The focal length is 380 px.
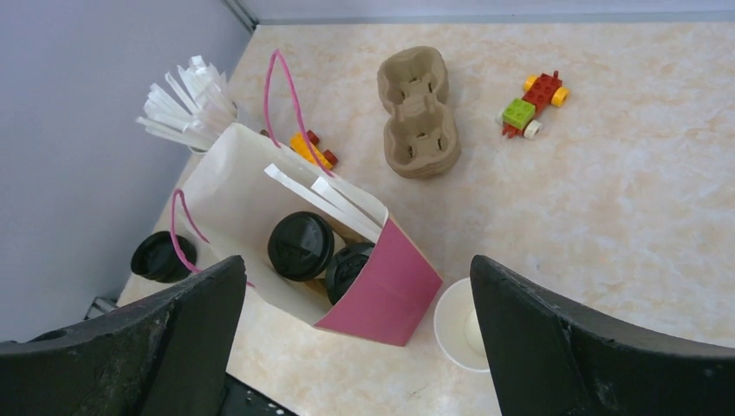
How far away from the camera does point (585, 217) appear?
1.599 ft

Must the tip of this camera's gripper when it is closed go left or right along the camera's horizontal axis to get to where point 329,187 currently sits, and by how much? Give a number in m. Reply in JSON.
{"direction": "left", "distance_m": 0.034}

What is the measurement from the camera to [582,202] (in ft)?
1.63

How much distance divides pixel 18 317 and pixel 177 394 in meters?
0.83

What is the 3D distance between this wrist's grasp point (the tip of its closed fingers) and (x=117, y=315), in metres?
0.08

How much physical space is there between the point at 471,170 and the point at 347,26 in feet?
1.45

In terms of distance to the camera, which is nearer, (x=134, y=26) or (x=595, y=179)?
(x=595, y=179)

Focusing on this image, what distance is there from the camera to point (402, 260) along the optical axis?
0.37m

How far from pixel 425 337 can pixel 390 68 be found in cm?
41.8

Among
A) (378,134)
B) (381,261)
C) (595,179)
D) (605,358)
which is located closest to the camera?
(605,358)

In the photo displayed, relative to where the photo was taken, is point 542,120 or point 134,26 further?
point 134,26

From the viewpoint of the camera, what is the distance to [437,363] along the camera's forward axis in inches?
19.38

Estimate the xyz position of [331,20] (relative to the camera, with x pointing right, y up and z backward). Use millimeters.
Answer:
(-79, 416, -816)

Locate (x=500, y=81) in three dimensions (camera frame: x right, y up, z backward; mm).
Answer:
(215, 210, -605)

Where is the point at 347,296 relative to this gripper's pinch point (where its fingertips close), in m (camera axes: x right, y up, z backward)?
(-0.012, -0.047, -0.143)

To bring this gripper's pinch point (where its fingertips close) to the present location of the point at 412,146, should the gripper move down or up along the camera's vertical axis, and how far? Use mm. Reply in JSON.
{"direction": "up", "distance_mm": 119}

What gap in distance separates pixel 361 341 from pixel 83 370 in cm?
50.6

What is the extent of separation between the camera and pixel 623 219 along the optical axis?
47.1 cm

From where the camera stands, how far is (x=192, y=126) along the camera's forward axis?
0.50 m

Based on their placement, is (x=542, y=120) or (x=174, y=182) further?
(x=174, y=182)

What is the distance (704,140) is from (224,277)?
595 mm

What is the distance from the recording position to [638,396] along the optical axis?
5.9cm

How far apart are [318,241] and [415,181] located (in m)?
0.21

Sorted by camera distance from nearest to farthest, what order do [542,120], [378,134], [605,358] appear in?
[605,358] < [542,120] < [378,134]

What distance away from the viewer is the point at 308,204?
0.53 m

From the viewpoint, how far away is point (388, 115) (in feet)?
2.18

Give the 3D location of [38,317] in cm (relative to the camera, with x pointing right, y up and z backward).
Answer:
(-61.7, -20.1, -69.4)
